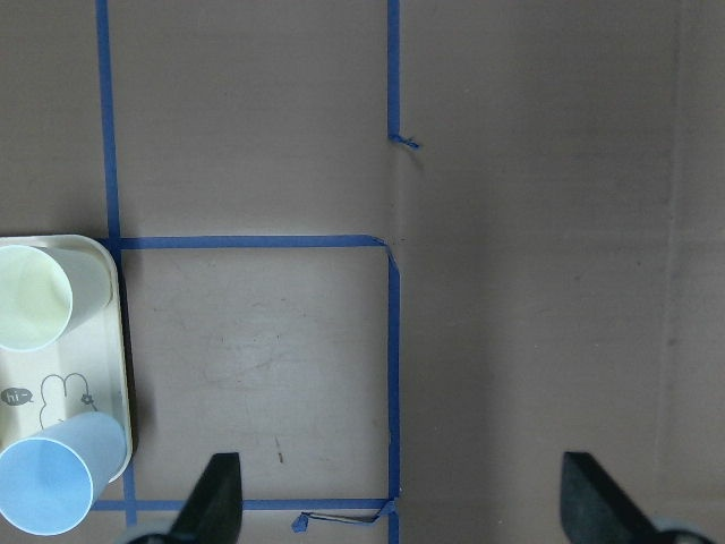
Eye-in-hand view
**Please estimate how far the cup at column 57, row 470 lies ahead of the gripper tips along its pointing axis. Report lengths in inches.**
10.7

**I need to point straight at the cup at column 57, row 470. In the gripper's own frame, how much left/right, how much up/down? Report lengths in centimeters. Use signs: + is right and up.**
[-27.9, -14.3]

